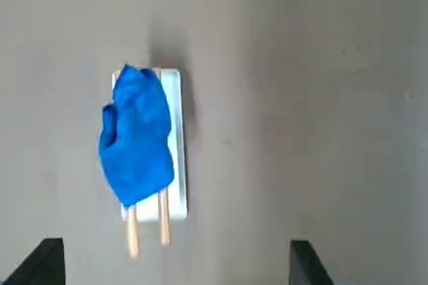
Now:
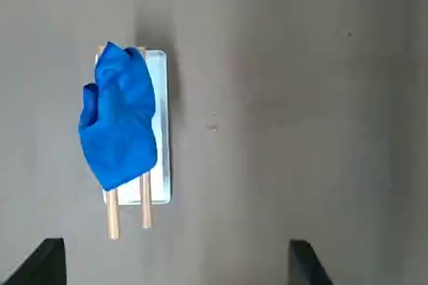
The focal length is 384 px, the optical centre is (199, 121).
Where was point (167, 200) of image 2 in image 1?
[184, 216]
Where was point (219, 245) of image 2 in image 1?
[234, 257]
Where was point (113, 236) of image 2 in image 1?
[133, 252]
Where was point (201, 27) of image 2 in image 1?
[213, 45]
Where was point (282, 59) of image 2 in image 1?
[293, 75]
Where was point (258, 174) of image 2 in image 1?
[272, 187]
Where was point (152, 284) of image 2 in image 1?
out of view
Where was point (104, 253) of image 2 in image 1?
[122, 266]
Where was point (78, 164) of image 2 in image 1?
[97, 179]
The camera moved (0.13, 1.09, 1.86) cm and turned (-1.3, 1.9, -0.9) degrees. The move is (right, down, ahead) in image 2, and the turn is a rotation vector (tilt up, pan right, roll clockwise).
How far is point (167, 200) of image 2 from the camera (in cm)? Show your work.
In image 1: (184, 216)
Lens distortion: small
Corrected for the turn = (184, 216) rotated by (1.3, -1.9, 0.9) degrees = (170, 207)
Parallax in y = 207 - 200 = 7 px, too small to triangulate
Estimated depth ≈ 60.9 cm
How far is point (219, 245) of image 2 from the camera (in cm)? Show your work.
In image 1: (234, 257)
Lens distortion: small
Corrected for the turn = (234, 257) rotated by (1.3, -1.9, 0.9) degrees = (219, 247)
Parallax in y = 247 - 245 = 2 px, too small to triangulate
Estimated depth ≈ 62.9 cm
